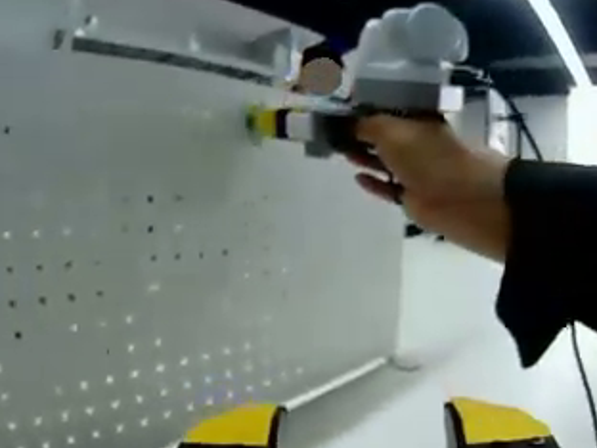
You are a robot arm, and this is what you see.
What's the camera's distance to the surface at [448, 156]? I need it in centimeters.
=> It's about 23.2 centimeters away.
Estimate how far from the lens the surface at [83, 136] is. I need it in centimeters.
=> Approximately 28.6 centimeters.
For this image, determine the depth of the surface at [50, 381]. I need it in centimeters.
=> Maybe 27.5 centimeters.
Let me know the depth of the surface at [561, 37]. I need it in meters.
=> The camera is 2.926 meters from the surface at [561, 37].
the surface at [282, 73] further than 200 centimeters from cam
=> yes
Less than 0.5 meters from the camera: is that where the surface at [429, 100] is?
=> yes
